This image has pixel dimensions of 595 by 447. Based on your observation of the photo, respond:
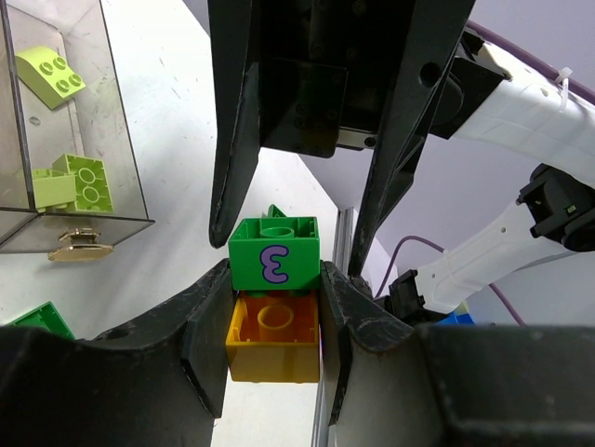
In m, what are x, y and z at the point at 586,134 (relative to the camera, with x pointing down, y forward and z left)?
(-0.072, 0.283, -0.232)

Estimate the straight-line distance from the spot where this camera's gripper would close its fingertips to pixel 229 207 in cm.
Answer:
3.2

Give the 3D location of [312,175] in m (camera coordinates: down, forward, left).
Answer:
(-0.102, 0.723, -0.044)

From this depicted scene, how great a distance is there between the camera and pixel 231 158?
143mm

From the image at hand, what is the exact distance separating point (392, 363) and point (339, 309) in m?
0.047

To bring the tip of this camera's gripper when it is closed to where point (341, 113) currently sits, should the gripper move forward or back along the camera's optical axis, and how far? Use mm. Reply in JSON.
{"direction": "forward", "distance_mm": 30}

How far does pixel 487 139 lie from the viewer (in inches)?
10.98

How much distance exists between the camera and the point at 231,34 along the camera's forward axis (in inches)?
5.37

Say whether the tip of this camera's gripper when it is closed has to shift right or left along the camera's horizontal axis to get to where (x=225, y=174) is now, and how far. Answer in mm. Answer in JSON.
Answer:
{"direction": "left", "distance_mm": 20}

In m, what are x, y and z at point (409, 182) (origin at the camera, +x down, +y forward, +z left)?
(-0.023, 0.187, -0.061)

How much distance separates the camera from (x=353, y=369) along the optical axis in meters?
0.061

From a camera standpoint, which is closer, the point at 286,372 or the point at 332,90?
the point at 286,372

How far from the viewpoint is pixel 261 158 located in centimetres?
57.4

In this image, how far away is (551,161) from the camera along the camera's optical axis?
304 millimetres

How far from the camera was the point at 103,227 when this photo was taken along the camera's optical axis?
25.0 centimetres

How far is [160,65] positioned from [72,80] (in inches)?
6.55

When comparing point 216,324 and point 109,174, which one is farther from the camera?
point 109,174

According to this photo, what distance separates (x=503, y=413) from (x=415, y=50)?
130mm

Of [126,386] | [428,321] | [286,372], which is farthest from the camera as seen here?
[428,321]

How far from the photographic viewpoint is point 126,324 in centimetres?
8.2

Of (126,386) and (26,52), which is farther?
(26,52)

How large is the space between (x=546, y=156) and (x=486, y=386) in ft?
1.118

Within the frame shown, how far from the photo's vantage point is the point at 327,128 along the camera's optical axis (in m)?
0.186

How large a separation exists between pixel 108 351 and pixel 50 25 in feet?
1.346

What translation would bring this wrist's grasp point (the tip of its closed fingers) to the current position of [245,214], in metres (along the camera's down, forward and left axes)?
(-0.033, 0.335, 0.054)

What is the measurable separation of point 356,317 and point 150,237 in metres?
0.296

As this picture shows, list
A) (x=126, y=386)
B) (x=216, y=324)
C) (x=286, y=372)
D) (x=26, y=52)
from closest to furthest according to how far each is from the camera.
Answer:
(x=126, y=386), (x=216, y=324), (x=286, y=372), (x=26, y=52)
